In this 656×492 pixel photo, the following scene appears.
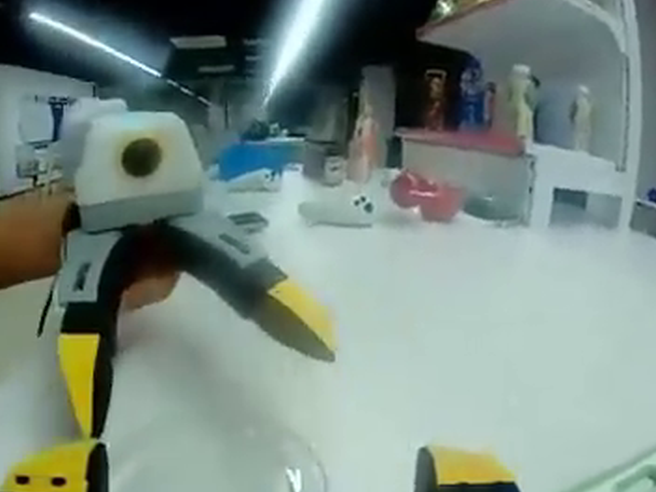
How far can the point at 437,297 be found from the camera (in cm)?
37.7

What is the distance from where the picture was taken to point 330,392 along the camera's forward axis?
0.229 metres

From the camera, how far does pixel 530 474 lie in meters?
0.160

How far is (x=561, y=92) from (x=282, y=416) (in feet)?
3.571

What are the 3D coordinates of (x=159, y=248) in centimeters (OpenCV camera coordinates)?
(-10.4, 0.1, 22.7)

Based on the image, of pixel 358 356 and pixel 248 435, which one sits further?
pixel 358 356

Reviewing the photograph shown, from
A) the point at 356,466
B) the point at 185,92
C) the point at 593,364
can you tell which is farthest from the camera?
the point at 185,92

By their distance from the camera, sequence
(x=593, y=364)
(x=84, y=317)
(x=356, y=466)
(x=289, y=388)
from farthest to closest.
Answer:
(x=593, y=364), (x=289, y=388), (x=356, y=466), (x=84, y=317)

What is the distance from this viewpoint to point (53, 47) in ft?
13.424

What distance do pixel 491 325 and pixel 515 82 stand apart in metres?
0.664

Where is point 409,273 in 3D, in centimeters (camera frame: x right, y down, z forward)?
(9.2, 3.0, 43.6)

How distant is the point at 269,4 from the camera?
13.876 ft

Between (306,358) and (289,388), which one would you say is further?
(306,358)

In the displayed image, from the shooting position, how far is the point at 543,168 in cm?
69.6

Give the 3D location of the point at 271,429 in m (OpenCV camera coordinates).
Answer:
(-0.028, 0.098, 0.192)

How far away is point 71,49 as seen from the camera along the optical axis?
4.349m

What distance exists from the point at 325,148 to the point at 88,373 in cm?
104.1

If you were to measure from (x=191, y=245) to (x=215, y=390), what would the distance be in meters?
0.090

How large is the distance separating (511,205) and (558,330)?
51.5 cm

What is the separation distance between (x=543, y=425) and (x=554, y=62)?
1.077 m

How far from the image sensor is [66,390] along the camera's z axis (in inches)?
7.63

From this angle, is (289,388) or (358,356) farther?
(358,356)

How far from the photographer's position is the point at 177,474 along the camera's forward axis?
15.3 cm
